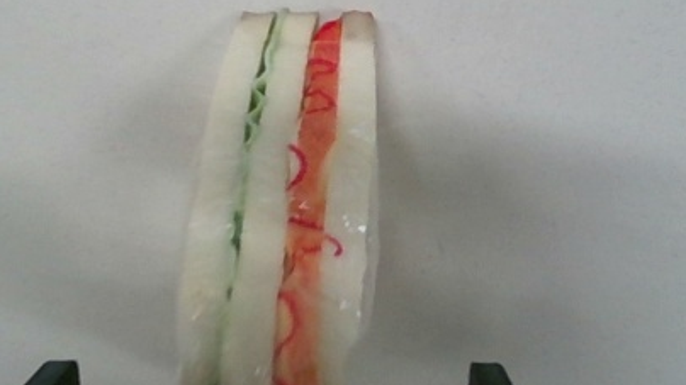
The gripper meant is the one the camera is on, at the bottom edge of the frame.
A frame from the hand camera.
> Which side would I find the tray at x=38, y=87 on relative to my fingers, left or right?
left
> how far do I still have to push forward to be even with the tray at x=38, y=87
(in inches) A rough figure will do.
about 3 in
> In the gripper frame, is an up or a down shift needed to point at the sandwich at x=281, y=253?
up
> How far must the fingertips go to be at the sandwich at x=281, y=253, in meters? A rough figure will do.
about 0.03 m
